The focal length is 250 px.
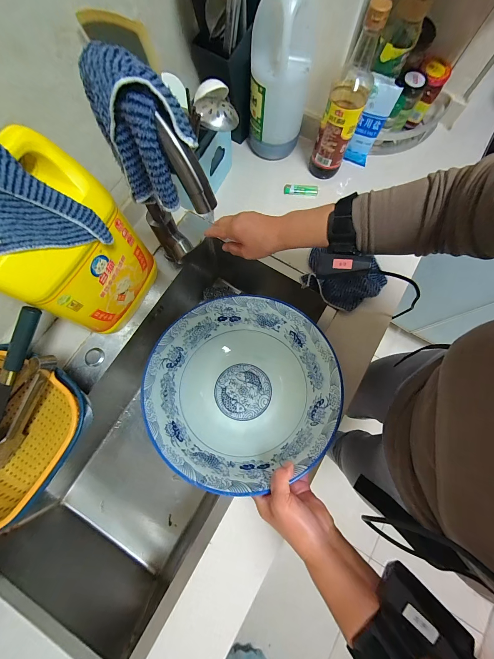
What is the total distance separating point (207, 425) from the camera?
16.81 inches

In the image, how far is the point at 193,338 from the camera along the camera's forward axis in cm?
46.4

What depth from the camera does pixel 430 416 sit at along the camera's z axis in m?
0.301

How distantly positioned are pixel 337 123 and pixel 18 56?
49.0 centimetres

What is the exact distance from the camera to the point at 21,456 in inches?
17.86

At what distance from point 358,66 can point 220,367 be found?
614 millimetres

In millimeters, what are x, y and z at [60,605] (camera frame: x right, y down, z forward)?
(-323, 476, 438)

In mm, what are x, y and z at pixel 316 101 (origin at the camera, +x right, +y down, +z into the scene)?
(151, -498, 553)

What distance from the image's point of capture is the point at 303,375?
443 millimetres

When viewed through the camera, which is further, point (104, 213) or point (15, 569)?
point (15, 569)

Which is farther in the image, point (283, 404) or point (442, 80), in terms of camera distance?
point (442, 80)

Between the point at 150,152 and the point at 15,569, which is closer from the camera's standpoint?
the point at 150,152

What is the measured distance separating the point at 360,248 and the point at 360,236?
17 millimetres

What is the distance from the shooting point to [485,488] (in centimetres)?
18.4

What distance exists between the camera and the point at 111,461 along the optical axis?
0.719 m

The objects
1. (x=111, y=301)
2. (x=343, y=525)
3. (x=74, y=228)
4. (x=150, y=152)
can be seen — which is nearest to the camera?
(x=150, y=152)

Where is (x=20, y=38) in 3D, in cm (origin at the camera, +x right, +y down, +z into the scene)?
(-25.1, -32.2, 28.0)

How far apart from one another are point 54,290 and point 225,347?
274 millimetres

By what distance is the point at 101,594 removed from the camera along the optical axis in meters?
0.498

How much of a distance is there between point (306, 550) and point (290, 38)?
2.491 feet

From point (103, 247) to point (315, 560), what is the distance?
467 mm

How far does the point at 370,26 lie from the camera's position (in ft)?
1.261

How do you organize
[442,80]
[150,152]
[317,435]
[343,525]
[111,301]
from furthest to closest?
1. [343,525]
2. [442,80]
3. [111,301]
4. [317,435]
5. [150,152]
